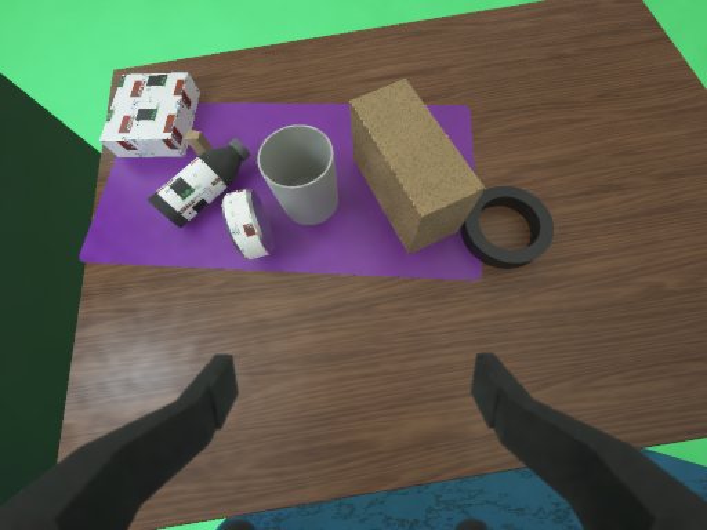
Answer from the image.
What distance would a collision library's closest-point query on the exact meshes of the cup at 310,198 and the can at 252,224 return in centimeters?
Roughly 2.1 centimeters
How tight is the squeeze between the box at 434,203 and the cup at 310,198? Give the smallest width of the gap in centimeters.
Roughly 4.2 centimeters
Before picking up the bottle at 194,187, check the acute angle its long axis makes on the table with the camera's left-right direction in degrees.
Roughly 48 deg
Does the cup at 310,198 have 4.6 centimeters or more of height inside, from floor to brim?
Yes
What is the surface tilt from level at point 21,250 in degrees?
Roughly 90 deg
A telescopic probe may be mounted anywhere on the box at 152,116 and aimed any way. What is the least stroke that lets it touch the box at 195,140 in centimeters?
Roughly 3.1 centimeters
